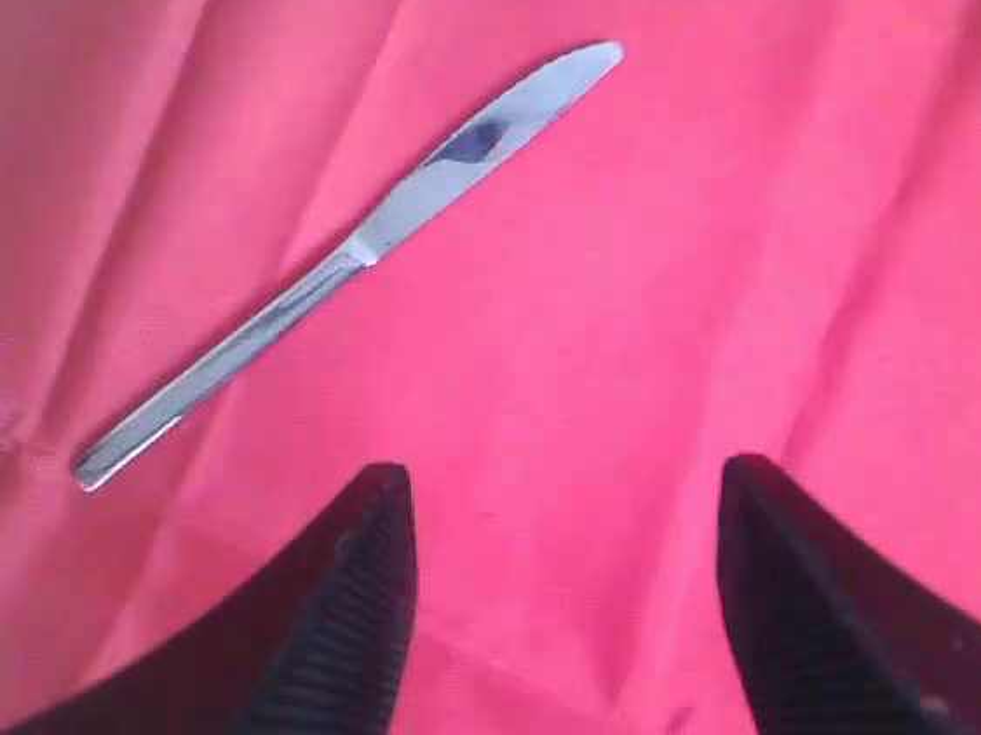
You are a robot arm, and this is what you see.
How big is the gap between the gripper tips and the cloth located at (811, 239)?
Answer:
16.4cm away.
